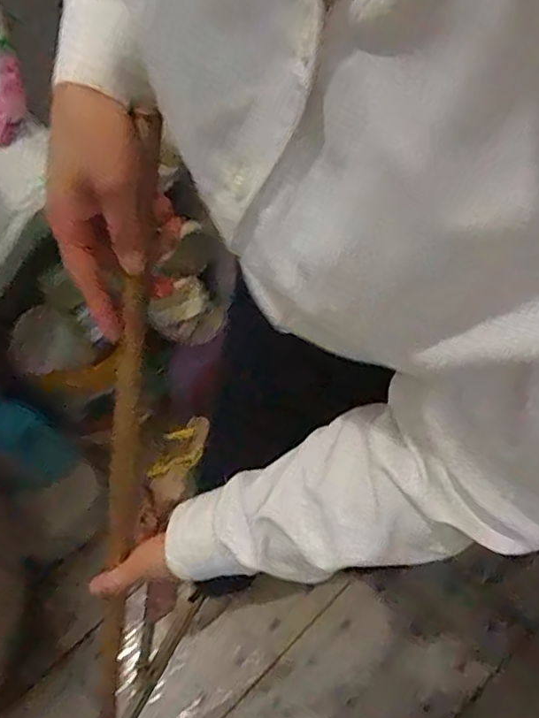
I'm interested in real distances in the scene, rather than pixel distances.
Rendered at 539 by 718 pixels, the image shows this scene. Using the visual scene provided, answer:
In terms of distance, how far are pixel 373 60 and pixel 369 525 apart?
251 mm

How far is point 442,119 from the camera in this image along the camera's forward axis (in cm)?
18.9

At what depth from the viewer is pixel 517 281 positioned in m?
0.208

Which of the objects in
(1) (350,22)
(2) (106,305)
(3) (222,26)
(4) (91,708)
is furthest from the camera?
(4) (91,708)

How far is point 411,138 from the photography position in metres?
0.198

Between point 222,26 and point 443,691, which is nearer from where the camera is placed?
point 222,26

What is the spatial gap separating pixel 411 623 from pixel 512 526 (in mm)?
944

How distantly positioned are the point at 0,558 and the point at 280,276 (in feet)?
3.088

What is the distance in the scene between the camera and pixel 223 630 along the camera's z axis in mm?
1138

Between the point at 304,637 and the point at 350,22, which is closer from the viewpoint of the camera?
the point at 350,22

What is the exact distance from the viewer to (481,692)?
3.515 ft

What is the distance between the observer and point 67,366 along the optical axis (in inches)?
42.05

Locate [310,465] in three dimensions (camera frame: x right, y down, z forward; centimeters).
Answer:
(2.7, 7.3, 40.3)

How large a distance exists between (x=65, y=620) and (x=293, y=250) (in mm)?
1089

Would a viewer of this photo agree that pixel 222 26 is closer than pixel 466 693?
Yes

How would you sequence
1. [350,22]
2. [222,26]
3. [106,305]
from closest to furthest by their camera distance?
[350,22] < [222,26] < [106,305]

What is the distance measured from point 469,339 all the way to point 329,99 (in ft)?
0.347

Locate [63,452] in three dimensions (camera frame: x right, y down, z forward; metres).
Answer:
(-0.398, 0.180, 1.101)

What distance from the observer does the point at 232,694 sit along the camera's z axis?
1.074 meters

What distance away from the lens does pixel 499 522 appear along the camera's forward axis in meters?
0.324

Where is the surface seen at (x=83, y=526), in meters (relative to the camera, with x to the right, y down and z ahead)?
(-0.374, 0.338, 1.142)

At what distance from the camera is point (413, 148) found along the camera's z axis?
0.199 metres

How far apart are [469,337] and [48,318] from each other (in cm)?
94.1
